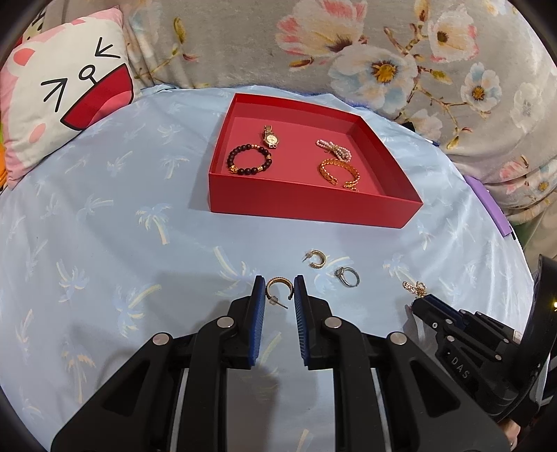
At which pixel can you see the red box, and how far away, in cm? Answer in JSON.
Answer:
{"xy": [313, 205], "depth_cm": 20.8}

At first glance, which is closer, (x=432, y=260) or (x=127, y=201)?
(x=127, y=201)

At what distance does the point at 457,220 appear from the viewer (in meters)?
0.303

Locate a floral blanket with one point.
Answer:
(348, 45)

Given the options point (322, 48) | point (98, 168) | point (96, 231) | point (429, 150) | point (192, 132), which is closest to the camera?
point (96, 231)

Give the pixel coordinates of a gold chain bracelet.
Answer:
(339, 173)

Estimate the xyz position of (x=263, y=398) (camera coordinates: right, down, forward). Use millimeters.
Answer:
(-11, 119, 112)

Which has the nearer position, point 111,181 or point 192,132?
point 111,181

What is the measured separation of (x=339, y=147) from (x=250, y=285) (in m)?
0.259

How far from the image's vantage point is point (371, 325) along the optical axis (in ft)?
0.532

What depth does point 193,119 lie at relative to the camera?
0.315 meters

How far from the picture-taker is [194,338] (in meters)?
0.072

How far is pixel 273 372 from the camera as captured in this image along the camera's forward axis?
126 mm

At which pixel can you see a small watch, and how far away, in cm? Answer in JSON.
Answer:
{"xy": [271, 138], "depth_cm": 30.0}

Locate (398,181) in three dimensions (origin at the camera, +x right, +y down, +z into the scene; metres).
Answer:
(0.167, -0.062, 0.262)

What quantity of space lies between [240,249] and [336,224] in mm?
110

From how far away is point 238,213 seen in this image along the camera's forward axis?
0.211m

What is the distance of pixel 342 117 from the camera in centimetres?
36.2

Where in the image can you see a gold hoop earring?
(276, 279)

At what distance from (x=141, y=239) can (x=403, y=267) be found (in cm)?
27.6

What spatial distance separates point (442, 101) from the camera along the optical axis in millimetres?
381

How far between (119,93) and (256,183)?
0.408m

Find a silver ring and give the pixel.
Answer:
[347,277]
